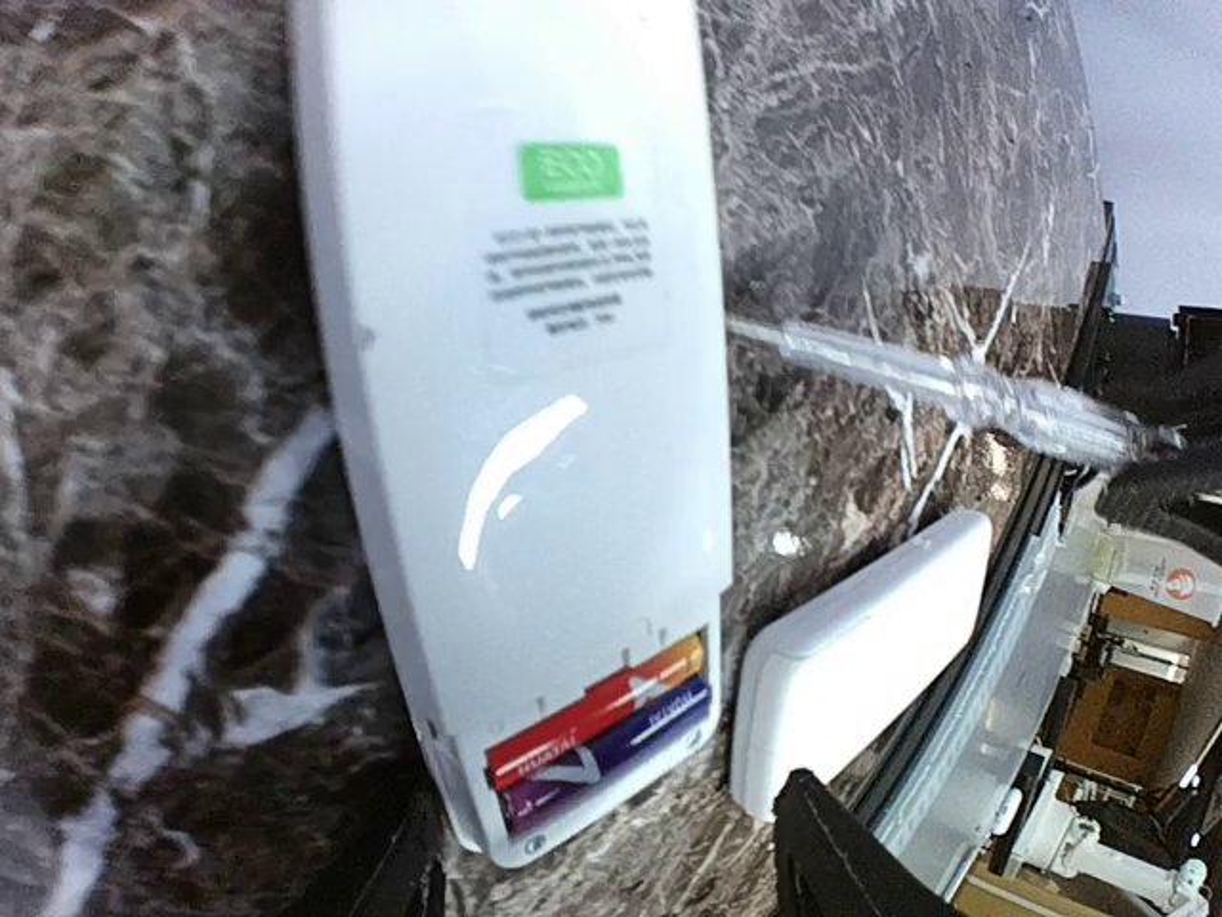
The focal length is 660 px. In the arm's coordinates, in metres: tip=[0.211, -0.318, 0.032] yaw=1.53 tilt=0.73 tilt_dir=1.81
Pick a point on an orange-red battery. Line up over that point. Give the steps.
Orange-red battery: at (631, 688)
Going straight down, the gripper lands at: (585, 789)
Gap right in the picture ≈ 0.009 m
Gap up in the picture ≈ 0.017 m
Picture right, in the arm's axes = (cos(yaw), sin(yaw)) = (cos(1.53), sin(1.53)) = (0.041, 0.999)
Picture up, in the arm's axes = (-sin(yaw), cos(yaw)) = (-0.999, 0.041)
Move = gap right × picture right + gap up × picture up = 0.009 × (0.041, 0.999) + 0.017 × (-0.999, 0.041) = (-0.017, 0.010) m
New position = tip + move = (0.211, -0.318) + (-0.017, 0.010) = (0.194, -0.308) m
Length of the move = √((-0.017)² + 0.010²) = 0.01972 m
Already lined up (within 0.02 m)? 0.01972 < 0.02, so yes
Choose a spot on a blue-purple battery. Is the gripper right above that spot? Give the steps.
Blue-purple battery: at (680, 707)
Going straight down, the gripper lands at: (585, 789)
Gap right in the picture ≈ 0.021 m
Gap up in the picture ≈ 0.008 m
Picture right, in the arm's axes = (cos(yaw), sin(yaw)) = (cos(1.53), sin(1.53)) = (0.041, 0.999)
Picture up, in the arm's axes = (-sin(yaw), cos(yaw)) = (-0.999, 0.041)
Move = gap right × picture right + gap up × picture up = 0.021 × (0.041, 0.999) + 0.008 × (-0.999, 0.041) = (-0.007, 0.021) m
New position = tip + move = (0.211, -0.318) + (-0.007, 0.021) = (0.204, -0.297) m
Length of the move = √((-0.007)² + 0.021²) = 0.022 m
Lined up (within 0.02 m)? 0.022 ≥ 0.02, so no
